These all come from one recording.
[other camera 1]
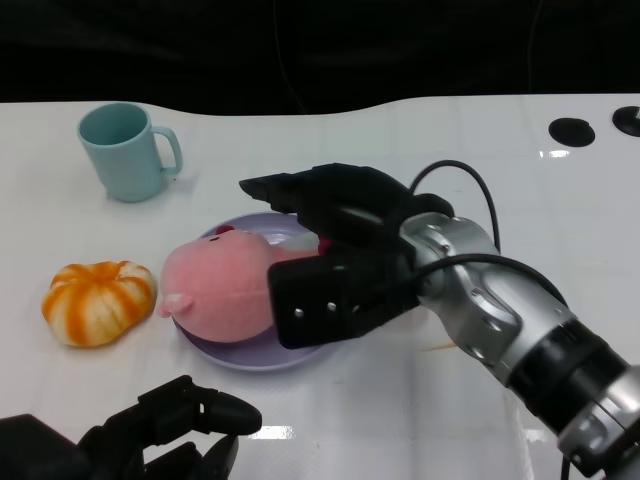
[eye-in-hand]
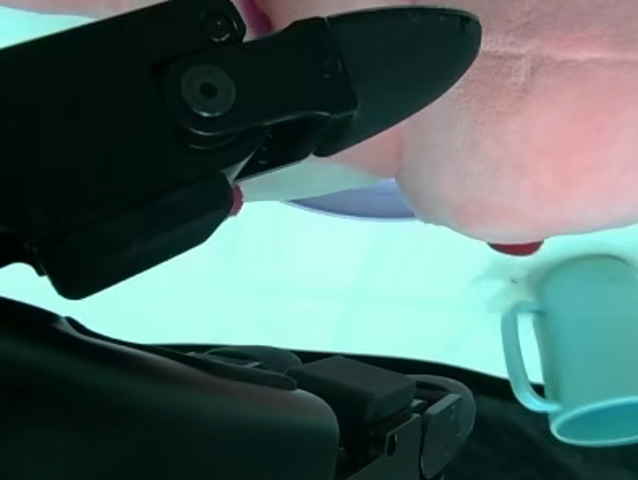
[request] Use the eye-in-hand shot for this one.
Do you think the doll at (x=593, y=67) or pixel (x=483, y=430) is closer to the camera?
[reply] the doll at (x=593, y=67)
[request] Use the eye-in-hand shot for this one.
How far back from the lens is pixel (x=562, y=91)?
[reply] approximately 145 millimetres
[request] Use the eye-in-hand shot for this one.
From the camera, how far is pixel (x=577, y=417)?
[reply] approximately 358 millimetres
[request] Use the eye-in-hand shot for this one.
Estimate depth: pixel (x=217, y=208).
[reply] approximately 89 millimetres
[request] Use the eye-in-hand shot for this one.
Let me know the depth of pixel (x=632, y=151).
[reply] approximately 147 millimetres
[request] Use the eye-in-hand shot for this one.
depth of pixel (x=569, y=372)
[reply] approximately 344 millimetres
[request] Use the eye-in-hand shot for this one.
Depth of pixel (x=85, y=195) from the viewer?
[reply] approximately 77 millimetres
